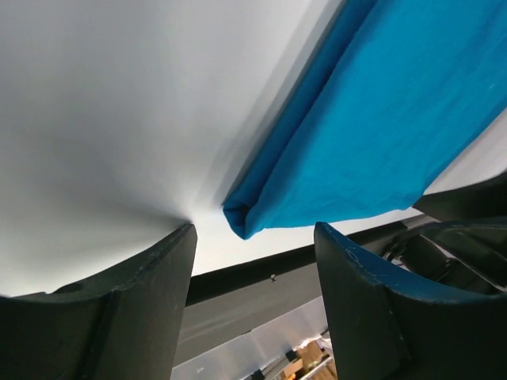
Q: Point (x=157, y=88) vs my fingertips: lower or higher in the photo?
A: Higher
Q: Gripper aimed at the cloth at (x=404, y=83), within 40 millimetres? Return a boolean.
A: False
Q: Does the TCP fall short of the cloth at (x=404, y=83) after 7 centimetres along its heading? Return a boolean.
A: False
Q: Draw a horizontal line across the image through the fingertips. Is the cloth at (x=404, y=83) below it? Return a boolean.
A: False
